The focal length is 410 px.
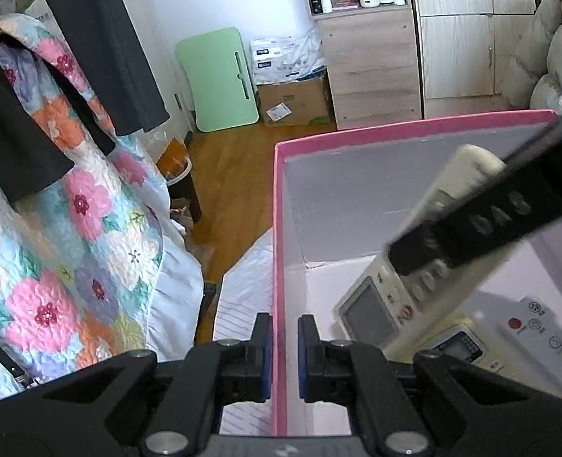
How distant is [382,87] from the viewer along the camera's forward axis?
1.882m

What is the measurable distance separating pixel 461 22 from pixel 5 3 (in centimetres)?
179.1

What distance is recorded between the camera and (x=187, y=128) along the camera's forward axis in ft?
7.720

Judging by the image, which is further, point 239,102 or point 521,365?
point 239,102

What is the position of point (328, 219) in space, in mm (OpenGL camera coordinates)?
(34, 6, -294)

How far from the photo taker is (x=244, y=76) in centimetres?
220.0

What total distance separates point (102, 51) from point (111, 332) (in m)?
0.600

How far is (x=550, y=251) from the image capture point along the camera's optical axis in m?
0.267

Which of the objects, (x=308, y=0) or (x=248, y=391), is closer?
(x=248, y=391)

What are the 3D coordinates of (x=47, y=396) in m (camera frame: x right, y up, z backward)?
(-0.045, -0.032, -0.064)

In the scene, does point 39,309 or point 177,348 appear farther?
point 177,348

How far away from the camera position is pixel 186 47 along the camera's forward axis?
213.6cm

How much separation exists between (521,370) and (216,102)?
232.9cm

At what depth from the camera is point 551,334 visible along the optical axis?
22.0 cm

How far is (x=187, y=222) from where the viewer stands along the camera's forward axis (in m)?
1.576

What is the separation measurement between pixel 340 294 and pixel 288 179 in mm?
92

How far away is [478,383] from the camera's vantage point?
0.073m

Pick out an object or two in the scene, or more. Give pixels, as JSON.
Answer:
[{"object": "box", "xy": [281, 239]}, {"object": "small screen", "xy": [460, 345]}]
